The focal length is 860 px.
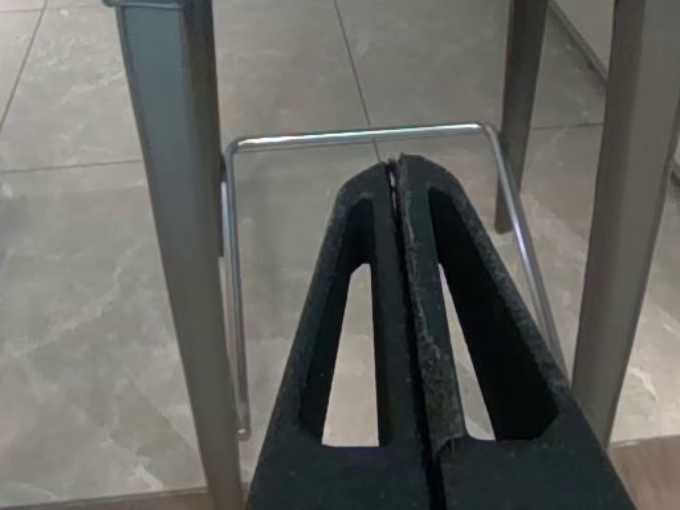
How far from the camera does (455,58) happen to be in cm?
155.7

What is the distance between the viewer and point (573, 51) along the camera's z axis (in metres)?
1.562

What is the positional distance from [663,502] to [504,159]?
1.417 ft

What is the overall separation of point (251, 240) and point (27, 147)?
45.3 centimetres

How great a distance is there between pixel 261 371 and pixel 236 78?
689 millimetres

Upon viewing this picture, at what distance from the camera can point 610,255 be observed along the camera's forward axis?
670 millimetres

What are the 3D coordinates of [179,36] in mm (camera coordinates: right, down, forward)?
(-103, -140, 535)

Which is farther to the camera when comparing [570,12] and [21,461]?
[570,12]

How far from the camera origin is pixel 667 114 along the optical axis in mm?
588

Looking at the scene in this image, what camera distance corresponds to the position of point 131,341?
40.65 inches

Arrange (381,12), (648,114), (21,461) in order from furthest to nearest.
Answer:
(381,12), (21,461), (648,114)

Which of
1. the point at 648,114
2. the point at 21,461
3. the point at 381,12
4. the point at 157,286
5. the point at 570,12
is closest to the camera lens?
the point at 648,114

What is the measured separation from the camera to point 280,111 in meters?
1.422

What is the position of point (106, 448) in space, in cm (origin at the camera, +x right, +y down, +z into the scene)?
(-25.1, 20.7, 91.6)

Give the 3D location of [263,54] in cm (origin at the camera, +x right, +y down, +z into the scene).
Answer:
(-14.5, -37.7, 157.7)

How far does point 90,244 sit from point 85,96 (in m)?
0.421

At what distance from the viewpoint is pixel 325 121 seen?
139.8 cm

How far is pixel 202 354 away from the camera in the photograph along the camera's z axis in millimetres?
697

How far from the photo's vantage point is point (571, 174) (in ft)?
4.198

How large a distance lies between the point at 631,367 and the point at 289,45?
91.8 centimetres

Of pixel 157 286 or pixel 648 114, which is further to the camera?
pixel 157 286

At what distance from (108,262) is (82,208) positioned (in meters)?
0.137

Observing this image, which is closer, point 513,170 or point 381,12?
point 513,170
